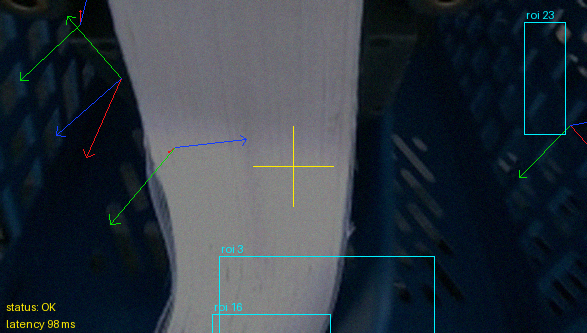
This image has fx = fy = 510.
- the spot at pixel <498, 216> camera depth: 200 mm
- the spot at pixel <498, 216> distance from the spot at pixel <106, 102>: 162 mm
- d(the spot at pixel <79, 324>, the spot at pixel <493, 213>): 152 mm
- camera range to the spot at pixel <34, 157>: 150 mm
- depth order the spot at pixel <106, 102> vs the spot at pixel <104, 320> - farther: the spot at pixel <106, 102>
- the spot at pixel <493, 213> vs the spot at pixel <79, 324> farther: the spot at pixel <493, 213>
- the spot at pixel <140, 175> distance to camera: 192 mm
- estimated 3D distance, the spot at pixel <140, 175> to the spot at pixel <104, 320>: 55 mm
